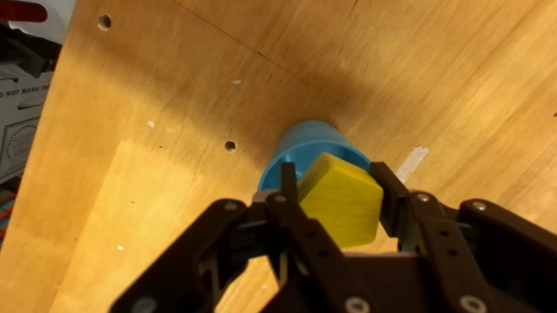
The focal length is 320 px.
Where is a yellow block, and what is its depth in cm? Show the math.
Pixel: (339, 190)
Edge pixels: (309, 167), (375, 231)
Span in pixels = √((375 - 309)² + (231 - 167)²) = 92 px
Real span ≈ 4.3 cm
Distance = focal length · real span / span in pixels = 320 · 4.3 / 92 = 15.0 cm
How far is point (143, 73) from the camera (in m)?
0.246
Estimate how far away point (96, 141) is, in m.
0.268
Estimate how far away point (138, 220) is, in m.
0.294
